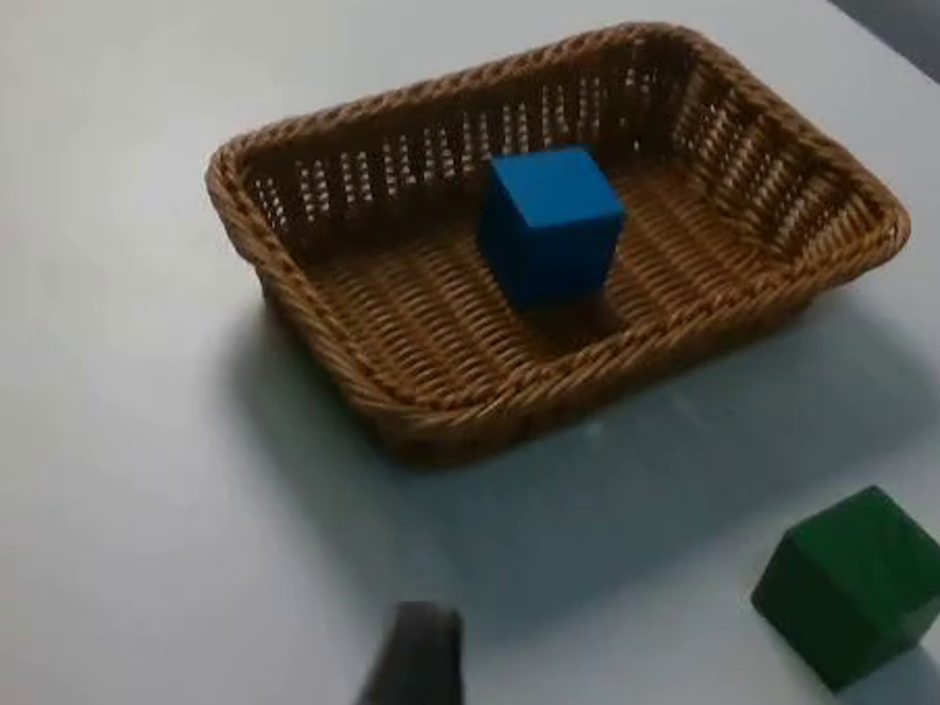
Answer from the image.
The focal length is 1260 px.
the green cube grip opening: 2.7 in
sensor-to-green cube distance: 18.5 in
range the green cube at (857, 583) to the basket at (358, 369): 7.9 in
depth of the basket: 19.4 in
